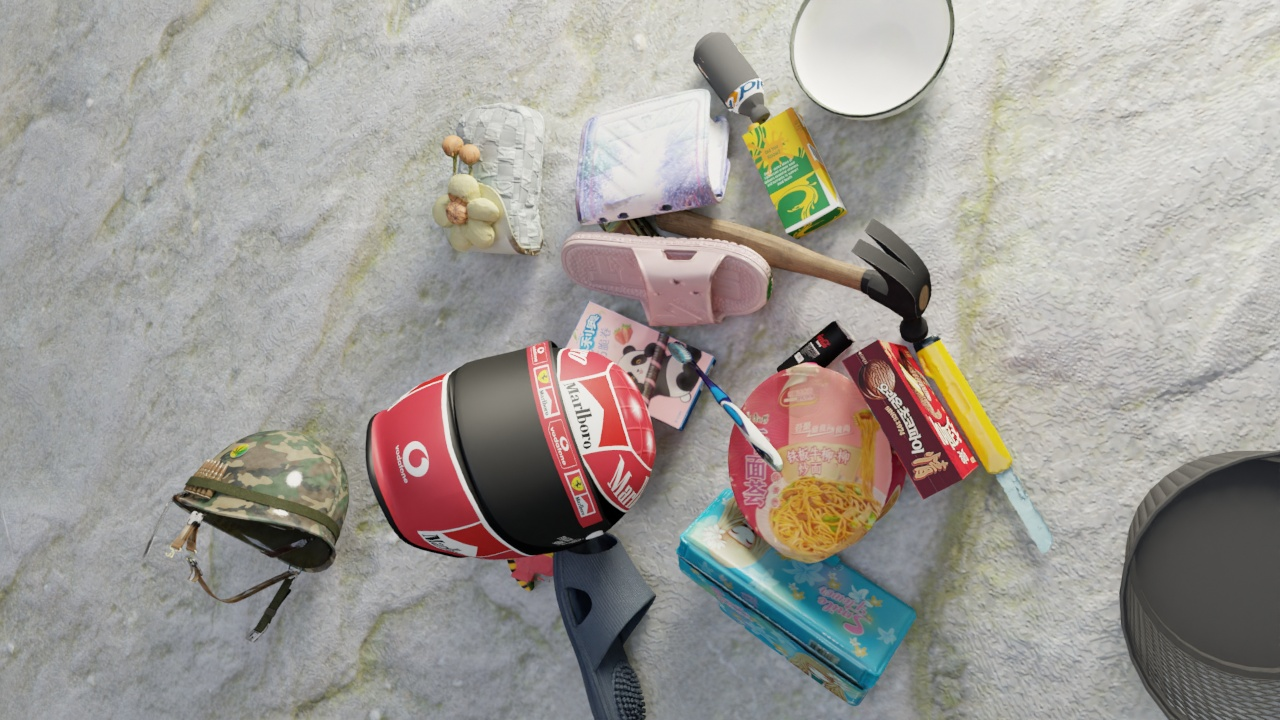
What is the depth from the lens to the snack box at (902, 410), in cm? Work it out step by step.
Edge pixels: (870, 343), (953, 484)
Physical size across the view ≈ 14.8 cm
Size in pixels = √((953 − 870)² + (484 − 343)²) = 164 px
Focal length ≈ 920 px
Distance = focal length × physical size ÷ size in pixels = 920 × 14.8 ÷ 164 = 83.0 cm
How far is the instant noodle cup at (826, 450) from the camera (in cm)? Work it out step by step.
Edge pixels: (760, 383), (855, 542)
Physical size across the view ≈ 17.9 cm
Size in pixels = √((855 − 760)² + (542 − 383)²) = 185 px
Distance = focal length × physical size ÷ size in pixels = 920 × 17.9 ÷ 185 = 89.0 cm
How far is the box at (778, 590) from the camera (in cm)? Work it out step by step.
Edge pixels: (690, 524), (890, 661)
Physical size across the view ≈ 24.6 cm
Size in pixels = √((890 − 690)² + (661 − 524)²) = 242 px
Distance = focal length × physical size ÷ size in pixels = 920 × 24.6 ÷ 242 = 93.5 cm
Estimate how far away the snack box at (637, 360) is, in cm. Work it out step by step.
Edge pixels: (573, 331), (699, 395)
Physical size across the view ≈ 15.3 cm
Size in pixels = √((699 − 573)² + (395 − 331)²) = 141 px
Distance = focal length × physical size ÷ size in pixels = 920 × 15.3 ÷ 141 = 99.8 cm
